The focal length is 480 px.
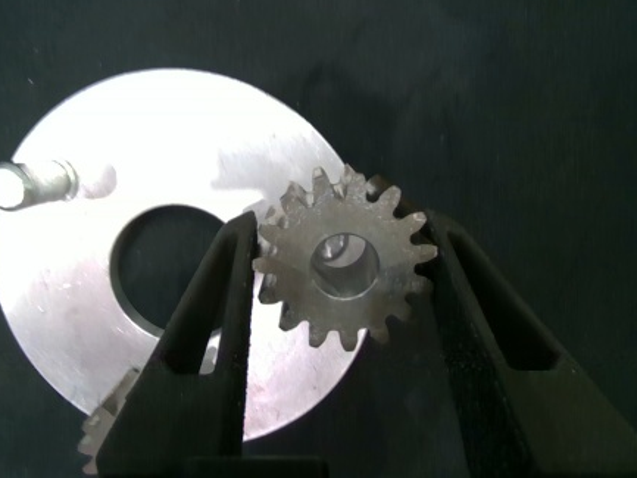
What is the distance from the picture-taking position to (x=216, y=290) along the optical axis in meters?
0.093

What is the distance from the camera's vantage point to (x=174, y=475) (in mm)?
61

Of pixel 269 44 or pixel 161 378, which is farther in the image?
pixel 269 44

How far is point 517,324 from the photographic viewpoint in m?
0.088

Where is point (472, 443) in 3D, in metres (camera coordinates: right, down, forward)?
(0.027, 0.036, 0.085)

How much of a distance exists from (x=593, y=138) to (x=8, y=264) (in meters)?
0.206

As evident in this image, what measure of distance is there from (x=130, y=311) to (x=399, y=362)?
10.2 centimetres

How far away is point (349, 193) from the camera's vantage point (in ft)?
0.332

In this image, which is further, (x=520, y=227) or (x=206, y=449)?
(x=520, y=227)

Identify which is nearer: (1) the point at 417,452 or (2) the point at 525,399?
(2) the point at 525,399

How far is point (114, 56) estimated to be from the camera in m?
0.157

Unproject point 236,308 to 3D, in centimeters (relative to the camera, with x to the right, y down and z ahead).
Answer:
(-1.5, 1.3, 8.5)

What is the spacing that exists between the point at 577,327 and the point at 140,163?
163 millimetres

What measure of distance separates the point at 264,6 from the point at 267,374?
0.413 feet

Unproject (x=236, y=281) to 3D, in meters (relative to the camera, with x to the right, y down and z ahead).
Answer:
(-0.016, 0.008, 0.092)

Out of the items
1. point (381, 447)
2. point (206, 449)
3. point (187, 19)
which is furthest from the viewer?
point (381, 447)

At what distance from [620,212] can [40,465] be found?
24.2 cm

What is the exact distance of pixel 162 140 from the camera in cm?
15.6

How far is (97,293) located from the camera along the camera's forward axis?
16.7cm

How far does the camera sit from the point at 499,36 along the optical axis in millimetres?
155

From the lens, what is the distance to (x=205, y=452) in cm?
6.4

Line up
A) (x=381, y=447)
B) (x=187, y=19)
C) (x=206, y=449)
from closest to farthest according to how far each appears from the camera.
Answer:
(x=206, y=449), (x=187, y=19), (x=381, y=447)

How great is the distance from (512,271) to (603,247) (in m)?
0.032
